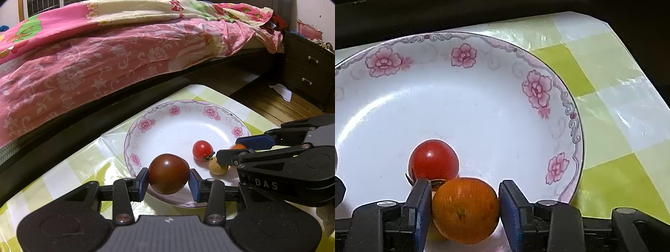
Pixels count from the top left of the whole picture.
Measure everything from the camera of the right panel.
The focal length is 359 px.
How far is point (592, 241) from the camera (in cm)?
9.0
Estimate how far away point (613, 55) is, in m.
0.268
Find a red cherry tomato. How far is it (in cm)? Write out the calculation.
Pixel: (432, 160)
Edges: (408, 160), (458, 159)
Size in pixels = sqrt((458 - 408)^2 + (160 - 159)^2) = 50 px
Actual size: about 2.7 cm
Depth = focal length * actual size / size in pixels = 359 * 2.7 / 50 = 19.4 cm
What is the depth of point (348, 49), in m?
0.296
